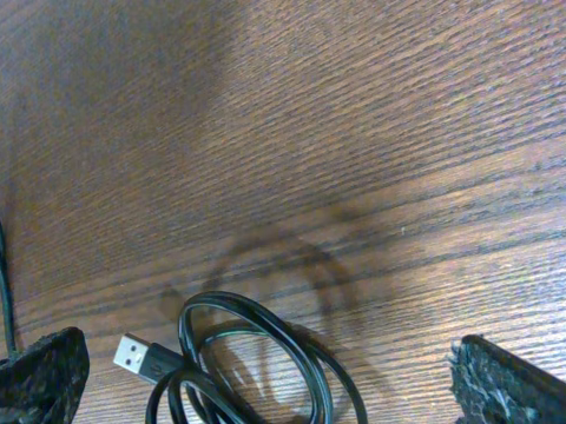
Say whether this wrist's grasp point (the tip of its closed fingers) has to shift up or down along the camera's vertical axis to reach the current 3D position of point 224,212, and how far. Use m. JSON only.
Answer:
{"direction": "up", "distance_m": 0.034}

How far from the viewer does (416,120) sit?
120 mm

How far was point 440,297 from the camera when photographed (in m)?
0.123

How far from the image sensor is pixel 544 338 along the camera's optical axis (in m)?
0.113

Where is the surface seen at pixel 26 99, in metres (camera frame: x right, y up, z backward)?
(-0.126, 0.055, -0.184)

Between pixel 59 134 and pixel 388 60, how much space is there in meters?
0.150

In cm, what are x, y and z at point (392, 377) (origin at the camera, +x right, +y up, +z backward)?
(3.7, -5.7, -13.1)

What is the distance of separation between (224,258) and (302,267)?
3.2 cm

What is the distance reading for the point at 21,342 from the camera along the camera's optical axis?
0.671 feet

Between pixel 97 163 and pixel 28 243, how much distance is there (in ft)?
0.215

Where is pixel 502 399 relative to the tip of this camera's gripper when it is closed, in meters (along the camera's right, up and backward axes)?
(0.046, -0.003, 0.018)

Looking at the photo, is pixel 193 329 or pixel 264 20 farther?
pixel 193 329

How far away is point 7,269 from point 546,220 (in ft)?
0.801

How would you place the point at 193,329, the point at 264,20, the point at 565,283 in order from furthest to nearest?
1. the point at 193,329
2. the point at 264,20
3. the point at 565,283

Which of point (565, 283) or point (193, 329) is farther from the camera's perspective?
point (193, 329)

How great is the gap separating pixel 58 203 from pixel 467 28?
0.184 m

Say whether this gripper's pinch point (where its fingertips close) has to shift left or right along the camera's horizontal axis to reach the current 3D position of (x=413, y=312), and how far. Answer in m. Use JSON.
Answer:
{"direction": "right", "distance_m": 0.045}

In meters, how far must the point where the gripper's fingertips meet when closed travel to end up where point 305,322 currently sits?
0.048

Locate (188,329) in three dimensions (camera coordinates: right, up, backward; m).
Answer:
(-0.038, -0.047, -0.151)

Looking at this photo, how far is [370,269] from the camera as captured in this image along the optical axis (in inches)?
5.12

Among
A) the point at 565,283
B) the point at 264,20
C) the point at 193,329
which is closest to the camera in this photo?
the point at 565,283

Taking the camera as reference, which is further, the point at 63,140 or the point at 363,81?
the point at 63,140

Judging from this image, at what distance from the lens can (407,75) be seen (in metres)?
0.119

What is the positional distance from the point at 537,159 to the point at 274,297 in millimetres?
96

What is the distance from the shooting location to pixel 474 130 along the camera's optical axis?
114mm

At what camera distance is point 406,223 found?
0.408 ft

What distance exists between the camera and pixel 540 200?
11.0cm
